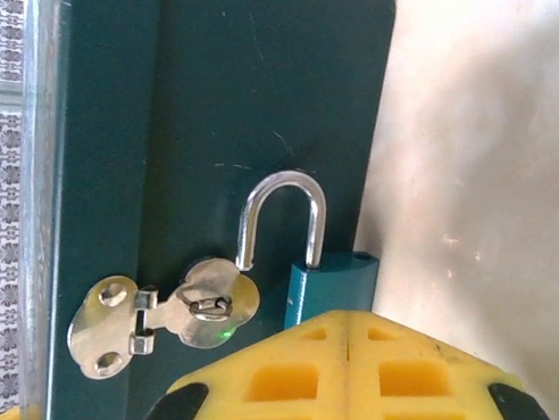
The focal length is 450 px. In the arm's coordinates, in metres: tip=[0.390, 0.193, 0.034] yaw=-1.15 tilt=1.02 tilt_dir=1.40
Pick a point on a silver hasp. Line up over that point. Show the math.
Silver hasp: at (166, 313)
Where the gripper would land: (430, 314)
Error right in the image: about -0.024 m
Error up in the image: about 0.004 m
Image right, in the arm's axes = (cos(yaw), sin(yaw)) = (cos(-1.15), sin(-1.15)) = (0.408, -0.913)
Image up, in the arm's axes = (-sin(yaw), cos(yaw)) = (0.913, 0.408)
Move = error right * image right + error up * image up = -0.024 * (0.408, -0.913) + 0.004 * (0.913, 0.408) = (-0.006, 0.024) m
New position = tip + move = (0.390, 0.193) + (-0.006, 0.024) = (0.384, 0.217) m
Length of the move = sqrt((-0.006)^2 + 0.024^2) = 0.025 m
Already lined up (within 0.02 m)? 0.025 >= 0.02, so no
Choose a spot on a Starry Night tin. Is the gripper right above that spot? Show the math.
Starry Night tin: at (268, 58)
Where the gripper would land: (430, 314)
Error right in the image: about -0.014 m
Error up in the image: about 0.060 m
Image right, in the arm's axes = (cos(yaw), sin(yaw)) = (cos(-1.15), sin(-1.15)) = (0.408, -0.913)
Image up, in the arm's axes = (-sin(yaw), cos(yaw)) = (0.913, 0.408)
Move = error right * image right + error up * image up = -0.014 * (0.408, -0.913) + 0.060 * (0.913, 0.408) = (0.049, 0.037) m
New position = tip + move = (0.390, 0.193) + (0.049, 0.037) = (0.439, 0.230) m
Length of the move = sqrt(0.049^2 + 0.037^2) = 0.061 m
Lined up (within 0.02 m)? 0.061 >= 0.02, so no
